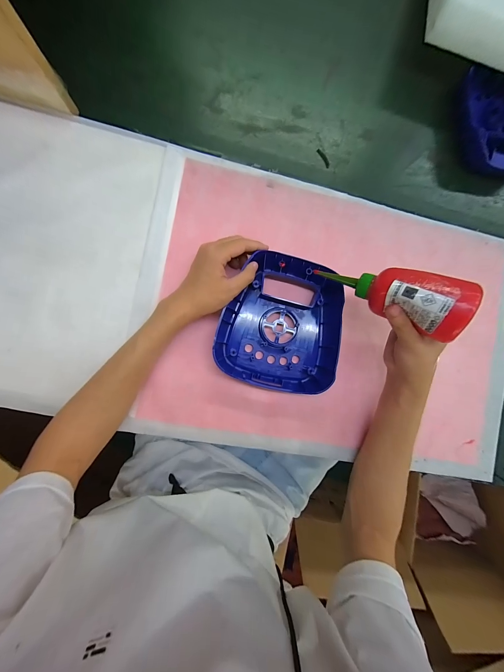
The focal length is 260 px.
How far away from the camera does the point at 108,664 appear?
180 mm

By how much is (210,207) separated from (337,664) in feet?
1.762

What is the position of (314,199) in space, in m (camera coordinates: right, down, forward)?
(0.093, -0.204, 0.386)

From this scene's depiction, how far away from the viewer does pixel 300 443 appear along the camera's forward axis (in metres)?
0.394

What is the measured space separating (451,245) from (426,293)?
244 millimetres

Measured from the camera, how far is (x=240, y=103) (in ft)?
1.275

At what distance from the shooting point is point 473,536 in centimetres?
102.2

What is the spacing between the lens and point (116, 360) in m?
0.308

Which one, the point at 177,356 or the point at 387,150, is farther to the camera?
the point at 387,150

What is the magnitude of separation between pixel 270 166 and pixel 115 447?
2.752ft

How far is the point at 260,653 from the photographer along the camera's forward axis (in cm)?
23.4

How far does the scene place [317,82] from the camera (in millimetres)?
412

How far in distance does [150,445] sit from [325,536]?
0.594 m

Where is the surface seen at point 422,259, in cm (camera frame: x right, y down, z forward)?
(27.1, -12.2, 41.0)

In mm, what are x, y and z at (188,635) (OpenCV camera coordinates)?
(-56, 265, 228)

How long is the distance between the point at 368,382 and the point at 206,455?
31.4 cm

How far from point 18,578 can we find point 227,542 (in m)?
0.275

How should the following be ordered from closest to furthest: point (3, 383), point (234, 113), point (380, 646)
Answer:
point (380, 646) < point (3, 383) < point (234, 113)

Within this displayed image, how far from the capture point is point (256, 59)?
396mm

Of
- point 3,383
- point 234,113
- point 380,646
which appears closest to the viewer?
point 380,646

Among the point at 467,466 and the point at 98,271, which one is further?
the point at 467,466

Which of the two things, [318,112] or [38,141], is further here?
[318,112]

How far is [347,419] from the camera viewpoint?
41.0 centimetres
